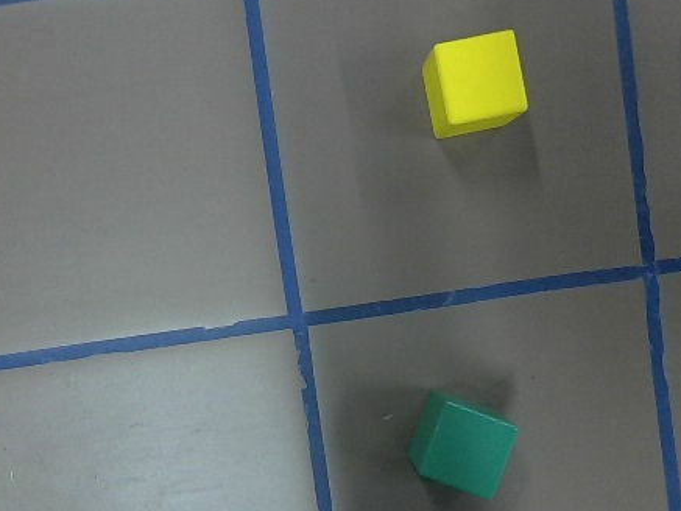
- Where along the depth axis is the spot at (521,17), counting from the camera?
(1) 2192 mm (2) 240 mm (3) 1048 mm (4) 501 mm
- (4) 501 mm
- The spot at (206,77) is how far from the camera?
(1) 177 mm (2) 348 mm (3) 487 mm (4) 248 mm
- (3) 487 mm
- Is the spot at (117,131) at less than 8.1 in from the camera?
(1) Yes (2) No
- (2) No
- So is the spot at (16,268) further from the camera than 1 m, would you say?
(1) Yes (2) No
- (2) No
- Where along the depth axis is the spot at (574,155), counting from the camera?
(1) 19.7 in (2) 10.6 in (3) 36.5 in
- (1) 19.7 in
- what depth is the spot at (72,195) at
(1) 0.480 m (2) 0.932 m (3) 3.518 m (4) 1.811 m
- (1) 0.480 m
